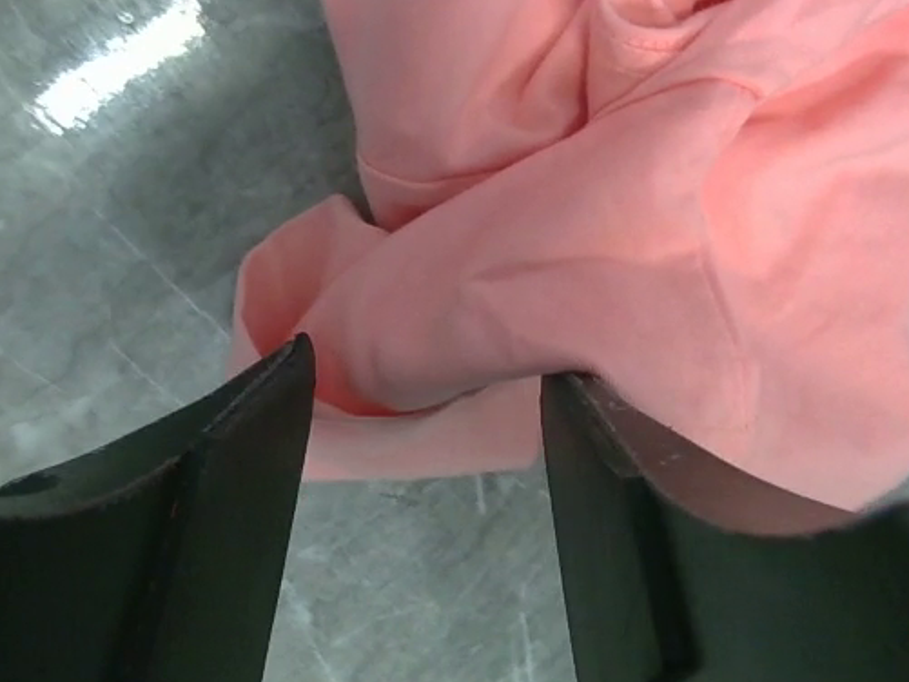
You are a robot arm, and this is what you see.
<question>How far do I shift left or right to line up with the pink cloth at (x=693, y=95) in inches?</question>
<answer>right 2.2</answer>
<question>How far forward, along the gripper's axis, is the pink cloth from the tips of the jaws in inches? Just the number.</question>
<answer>1.8</answer>
